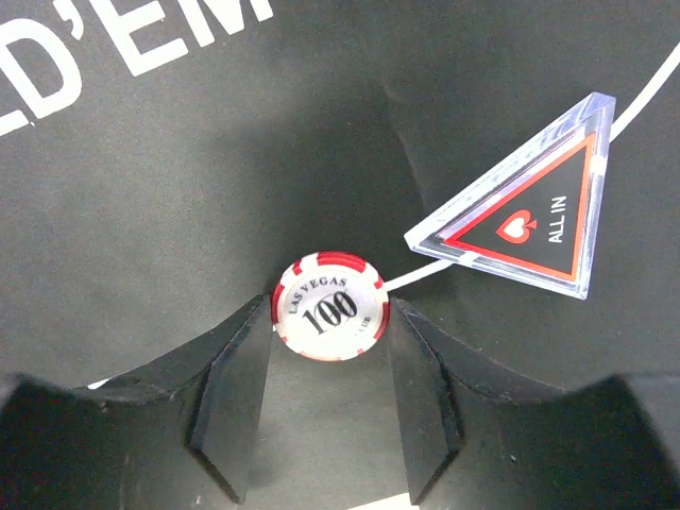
The surface at (485,252) sits 13.8 centimeters from the camera.
The range from the camera to the surface at (223,288) is 14.7 centimeters.
Seen from the camera, the surface at (615,164) lies at a depth of 13.5 centimeters.
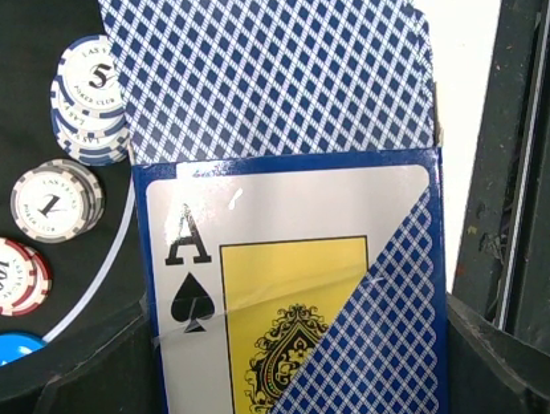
The surface at (248,268) sits 11.1 centimeters from the camera.
The range from the camera to the surface at (12,341) is 29.8 centimeters.
Seen from the camera, the surface at (7,45) lies at a depth of 29.2 centimeters.
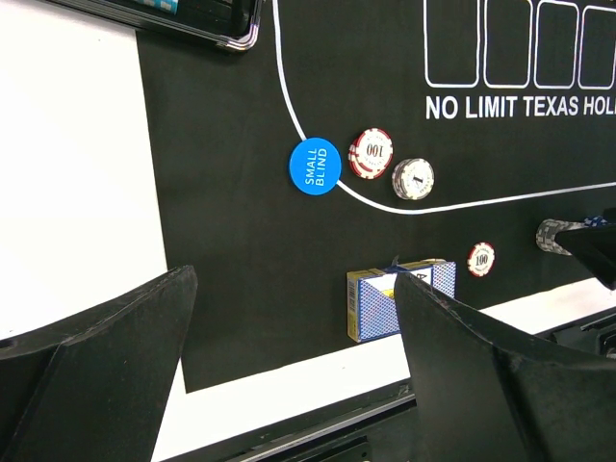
The surface at (180,419) sits 32.8 centimeters from the camera.
The range from the camera to the surface at (293,85) is 31.9 centimeters.
Seen from the camera, the surface at (500,31) lies at a depth of 39.9 centimeters.
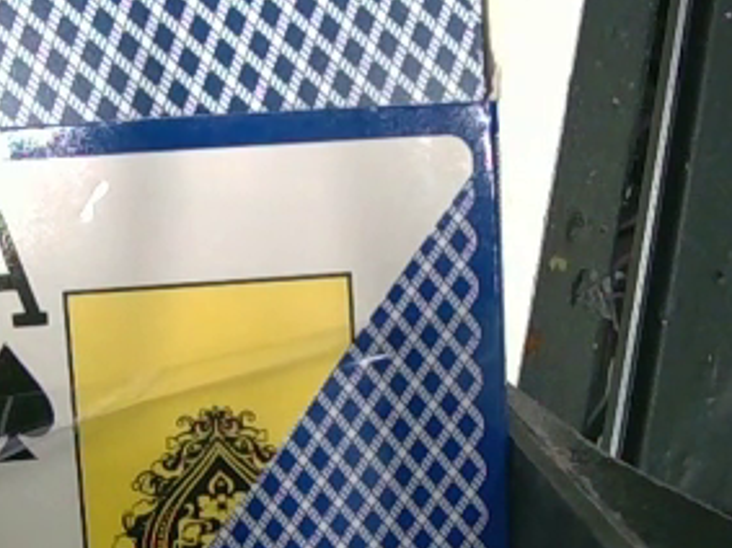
The surface at (580,76) sits 30.7 centimeters from the camera.
The range from the camera to the surface at (68,347) is 10.8 centimeters.
Seen from the camera, the surface at (164,52) lies at a depth of 10.7 centimeters.
